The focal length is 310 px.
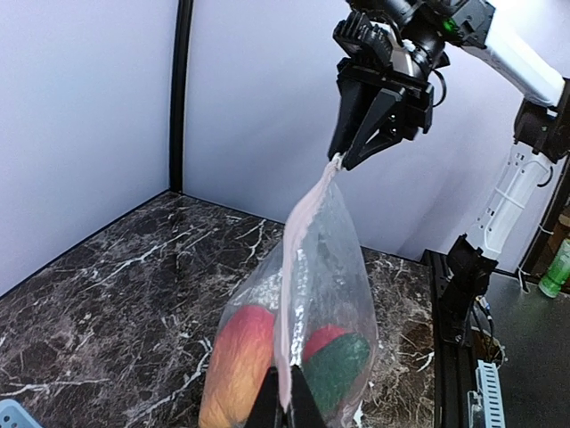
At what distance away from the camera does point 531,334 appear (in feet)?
1.462

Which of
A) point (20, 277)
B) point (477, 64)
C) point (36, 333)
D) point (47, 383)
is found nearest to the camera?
point (47, 383)

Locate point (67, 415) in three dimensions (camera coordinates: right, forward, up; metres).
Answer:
(-0.256, 0.255, -0.243)

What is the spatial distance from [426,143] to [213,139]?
535 mm

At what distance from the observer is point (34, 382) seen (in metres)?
0.275

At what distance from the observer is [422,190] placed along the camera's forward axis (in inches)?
26.02

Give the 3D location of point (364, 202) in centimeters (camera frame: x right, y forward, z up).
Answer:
(21.3, 72.5, 3.0)

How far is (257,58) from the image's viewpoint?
2.181ft

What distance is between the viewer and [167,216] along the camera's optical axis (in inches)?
27.60

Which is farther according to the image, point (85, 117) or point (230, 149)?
point (230, 149)

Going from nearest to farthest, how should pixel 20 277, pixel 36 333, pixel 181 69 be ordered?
pixel 36 333
pixel 20 277
pixel 181 69

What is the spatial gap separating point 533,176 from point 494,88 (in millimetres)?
275

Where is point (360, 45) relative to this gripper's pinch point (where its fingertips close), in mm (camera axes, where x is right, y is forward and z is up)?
(60, 107, 181)

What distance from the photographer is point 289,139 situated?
723mm

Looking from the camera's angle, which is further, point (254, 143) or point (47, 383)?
point (254, 143)

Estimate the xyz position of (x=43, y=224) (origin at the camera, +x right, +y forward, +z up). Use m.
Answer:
(-0.457, 0.475, -0.018)

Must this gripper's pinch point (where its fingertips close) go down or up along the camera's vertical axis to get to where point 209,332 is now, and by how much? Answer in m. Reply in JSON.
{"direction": "down", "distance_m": 0.120}

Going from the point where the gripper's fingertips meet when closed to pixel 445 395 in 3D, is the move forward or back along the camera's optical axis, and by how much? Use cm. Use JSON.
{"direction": "back", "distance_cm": 3.0}

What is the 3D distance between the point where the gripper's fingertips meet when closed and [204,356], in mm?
342

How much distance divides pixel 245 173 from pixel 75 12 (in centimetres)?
56.9

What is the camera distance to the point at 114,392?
304 millimetres

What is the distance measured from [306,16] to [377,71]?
1.491ft

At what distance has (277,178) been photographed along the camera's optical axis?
0.776m

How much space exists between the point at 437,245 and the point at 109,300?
73.2 cm

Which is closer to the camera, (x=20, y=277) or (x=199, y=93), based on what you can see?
(x=20, y=277)

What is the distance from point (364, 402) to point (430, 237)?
48.5 cm

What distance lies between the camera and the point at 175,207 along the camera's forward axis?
2.440 feet
